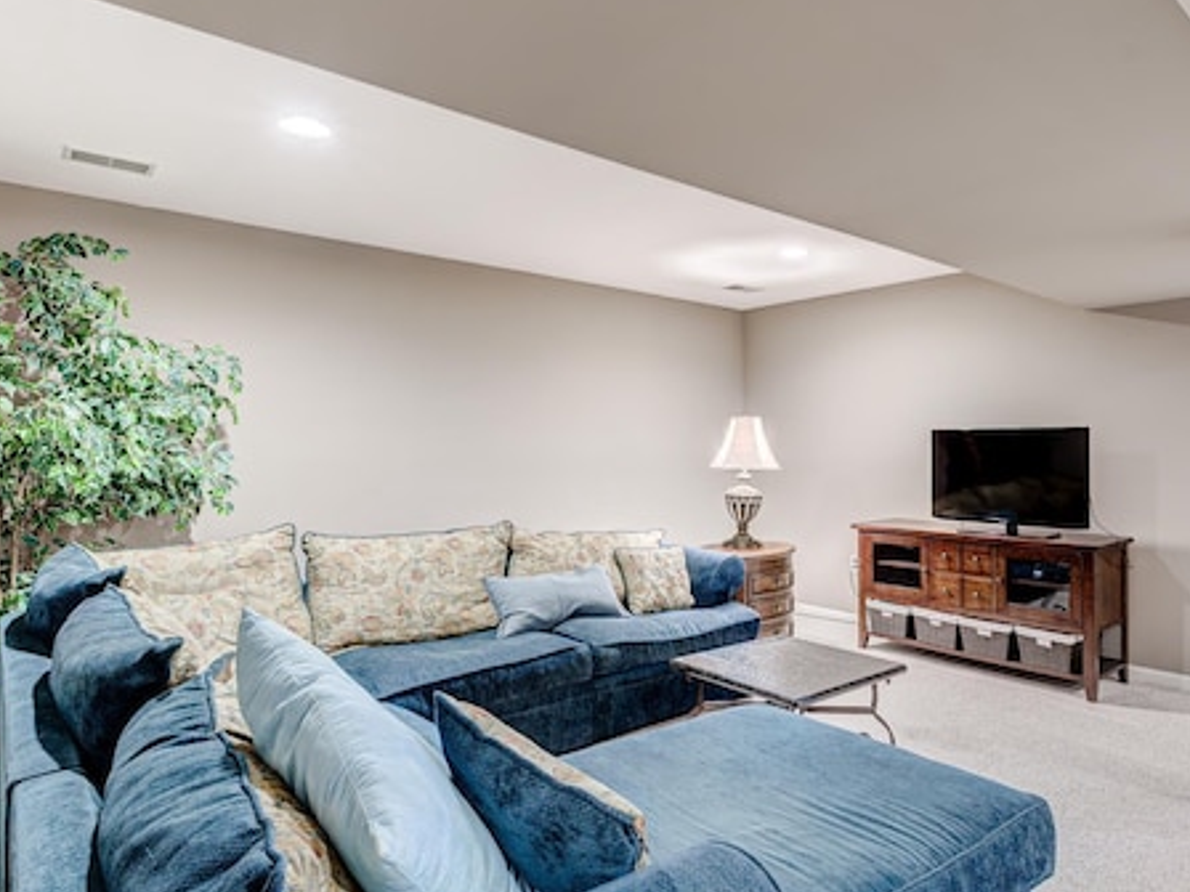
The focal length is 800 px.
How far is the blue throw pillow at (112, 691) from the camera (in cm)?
150.1
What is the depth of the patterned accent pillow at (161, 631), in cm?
210.7
